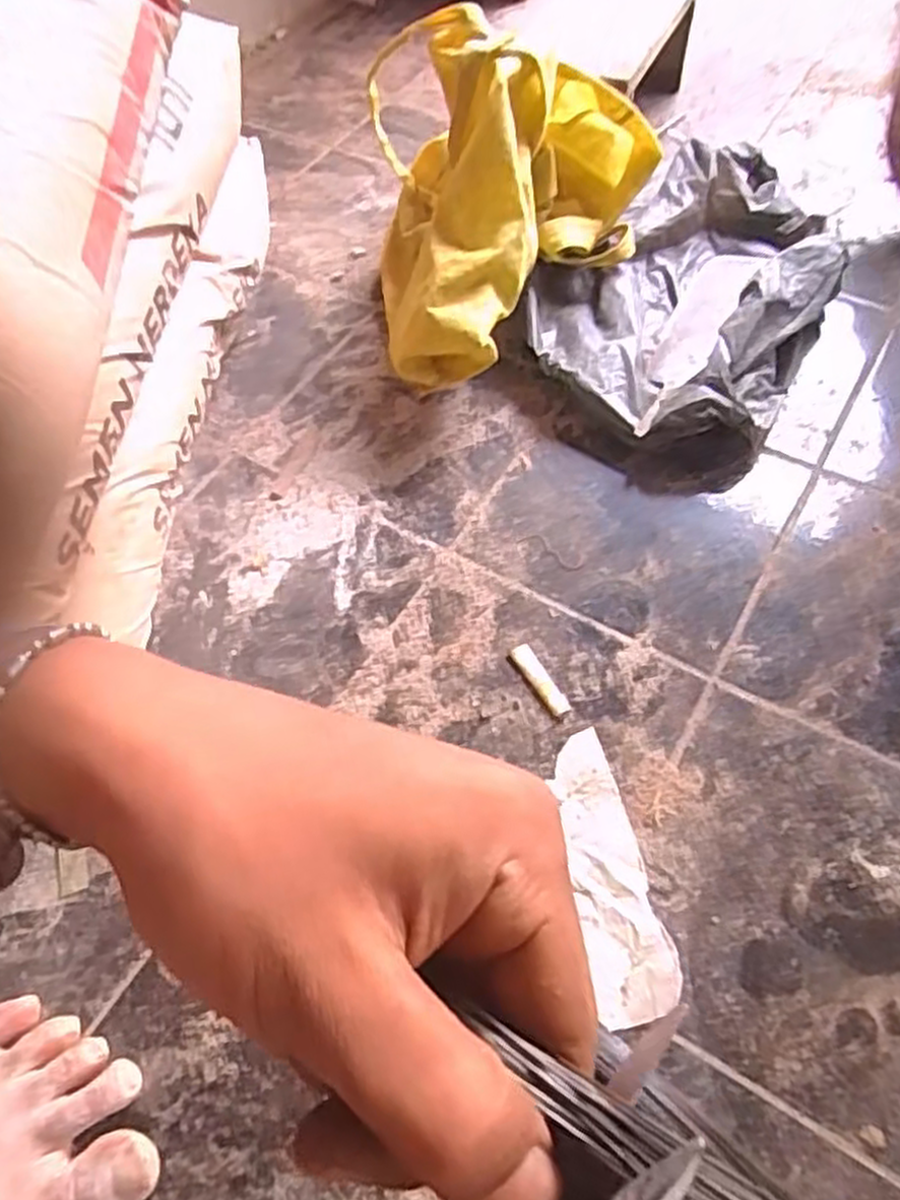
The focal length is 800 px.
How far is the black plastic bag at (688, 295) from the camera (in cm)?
67.1
